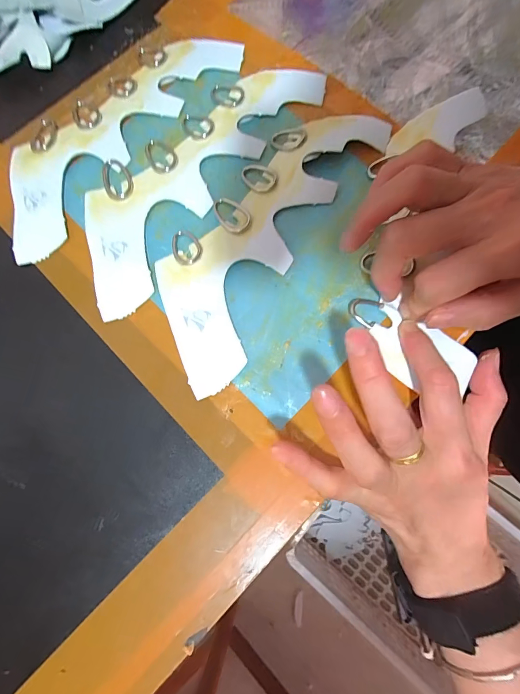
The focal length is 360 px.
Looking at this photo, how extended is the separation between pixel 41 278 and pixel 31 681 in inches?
9.43

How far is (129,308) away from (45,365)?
6.7 centimetres

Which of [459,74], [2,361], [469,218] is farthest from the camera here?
[459,74]

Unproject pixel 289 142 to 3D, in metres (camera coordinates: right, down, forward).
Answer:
(0.022, -0.150, 0.263)

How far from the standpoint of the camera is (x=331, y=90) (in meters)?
0.27

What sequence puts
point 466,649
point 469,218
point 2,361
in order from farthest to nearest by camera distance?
point 2,361
point 466,649
point 469,218

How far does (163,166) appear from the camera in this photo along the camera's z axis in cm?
26.7

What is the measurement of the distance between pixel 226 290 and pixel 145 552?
0.17 meters

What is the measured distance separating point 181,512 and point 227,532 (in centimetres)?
2.9

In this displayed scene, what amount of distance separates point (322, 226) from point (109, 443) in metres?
0.20

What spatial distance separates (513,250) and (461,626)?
0.670 ft

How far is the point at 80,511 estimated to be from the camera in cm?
21.5

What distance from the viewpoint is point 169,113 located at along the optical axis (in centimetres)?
27.8

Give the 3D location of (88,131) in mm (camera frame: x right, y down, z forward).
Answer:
(-132, -166, 275)

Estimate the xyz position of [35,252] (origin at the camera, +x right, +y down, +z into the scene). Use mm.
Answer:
(-161, -68, 257)

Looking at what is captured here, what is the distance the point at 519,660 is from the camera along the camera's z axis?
19.3 centimetres

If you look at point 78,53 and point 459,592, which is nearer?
point 459,592

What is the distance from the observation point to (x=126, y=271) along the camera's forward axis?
249mm

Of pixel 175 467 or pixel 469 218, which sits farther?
pixel 175 467

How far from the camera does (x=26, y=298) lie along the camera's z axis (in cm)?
25.2

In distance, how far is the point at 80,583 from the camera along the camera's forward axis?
0.21m

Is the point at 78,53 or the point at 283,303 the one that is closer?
the point at 283,303

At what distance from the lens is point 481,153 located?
26.0cm
